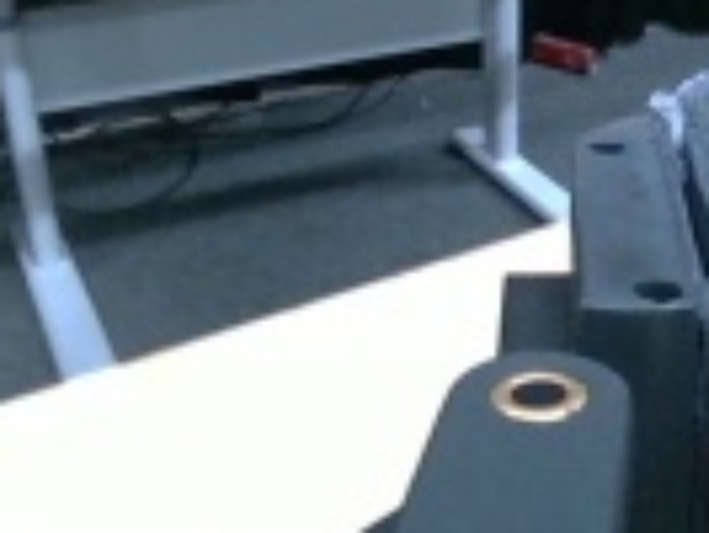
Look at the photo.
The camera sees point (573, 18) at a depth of 2285 millimetres.
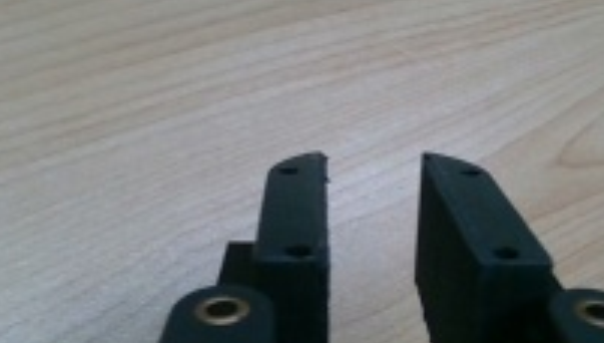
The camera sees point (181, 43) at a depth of 177 millimetres.
